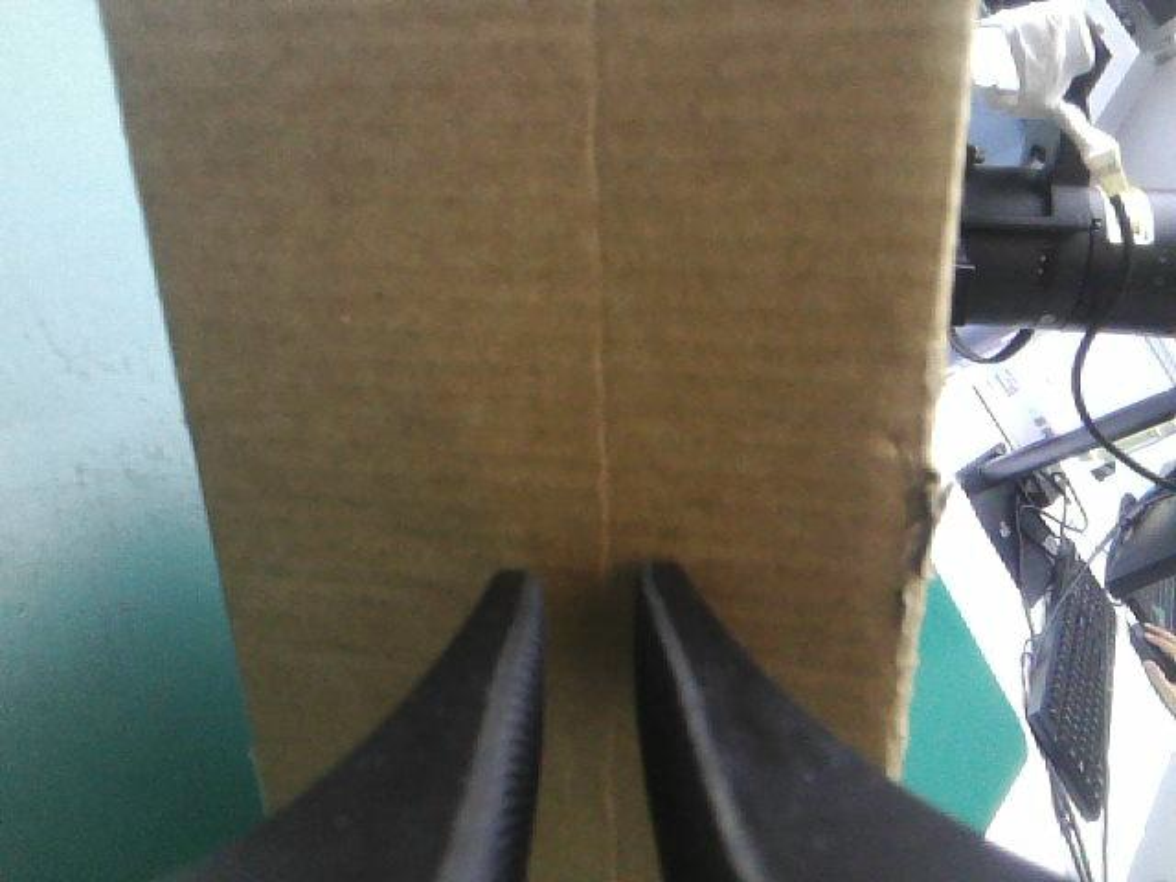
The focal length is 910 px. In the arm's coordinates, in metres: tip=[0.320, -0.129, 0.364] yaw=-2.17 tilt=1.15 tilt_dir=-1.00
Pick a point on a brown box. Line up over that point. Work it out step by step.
Brown box: pixel (561, 289)
Where the gripper would land: (556, 650)
Offset right in the image ≈ -0.023 m
Offset up in the image ≈ 0.032 m
Image right, in the arm's axes = (cos(yaw), sin(yaw)) = (cos(-2.17), sin(-2.17)) = (-0.564, -0.826)
Image up, in the arm's axes = (-sin(yaw), cos(yaw)) = (0.826, -0.564)
Move = offset right × image right + offset up × image up = -0.023 × (-0.564, -0.826) + 0.032 × (0.826, -0.564) = (0.039, 0.001) m
Target = tip + move = (0.320, -0.129) + (0.039, 0.001) = (0.359, -0.128) m
Length of the move = √(0.039² + 0.001²) = 0.039 m
Lined up to begin with (within 0.02 m)? 0.039 ≥ 0.02, so no
